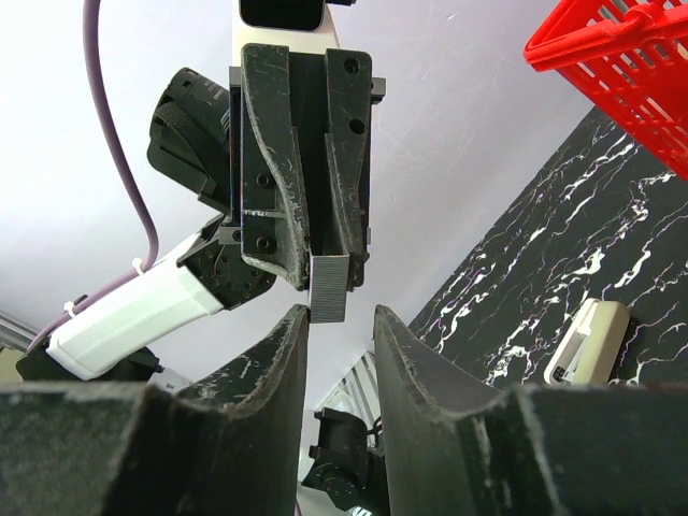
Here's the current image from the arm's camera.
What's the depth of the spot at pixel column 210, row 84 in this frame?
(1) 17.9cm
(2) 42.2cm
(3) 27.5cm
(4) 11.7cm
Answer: (3) 27.5cm
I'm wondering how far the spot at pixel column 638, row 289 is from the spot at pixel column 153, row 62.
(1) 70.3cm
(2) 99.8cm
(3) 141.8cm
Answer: (1) 70.3cm
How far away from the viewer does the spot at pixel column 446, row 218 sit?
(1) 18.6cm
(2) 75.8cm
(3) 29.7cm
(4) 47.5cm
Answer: (2) 75.8cm
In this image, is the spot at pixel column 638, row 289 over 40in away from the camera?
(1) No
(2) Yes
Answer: (1) No
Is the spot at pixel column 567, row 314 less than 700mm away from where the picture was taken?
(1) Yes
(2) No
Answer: (1) Yes
